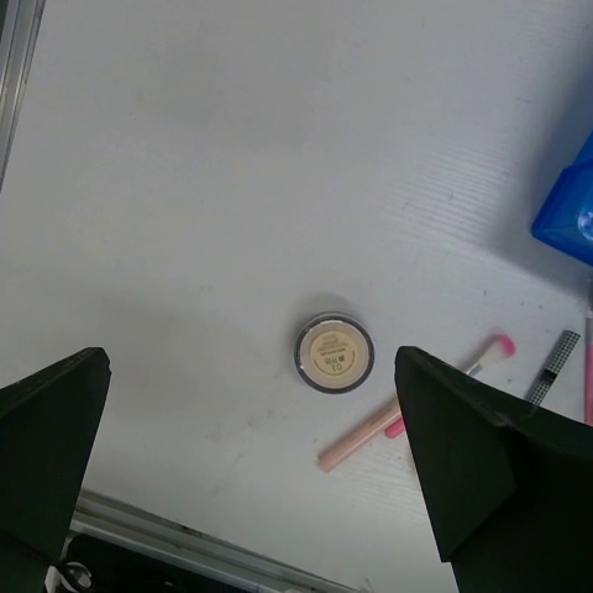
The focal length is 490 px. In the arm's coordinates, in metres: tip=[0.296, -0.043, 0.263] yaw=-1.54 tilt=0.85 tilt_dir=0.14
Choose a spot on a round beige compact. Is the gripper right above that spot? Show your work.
Round beige compact: pixel (332, 355)
Going straight down, the gripper lands at: (297, 307)
Gap right in the picture ≈ 0.029 m
Gap up in the picture ≈ -0.036 m
Picture right, in the arm's axes = (cos(yaw), sin(yaw)) = (cos(-1.54), sin(-1.54)) = (0.031, -1.000)
Picture up, in the arm's axes = (-sin(yaw), cos(yaw)) = (1.000, 0.031)
Move = gap right × picture right + gap up × picture up = 0.029 × (0.031, -1.000) + (-0.036) × (1.000, 0.031) = (-0.035, -0.030) m
Goal = tip + move = (0.296, -0.043) + (-0.035, -0.030) = (0.261, -0.073) m
Distance to move = √((-0.035)² + (-0.030)²) = 0.046 m
Lined up (within 0.02 m)? 0.046 ≥ 0.02, so no
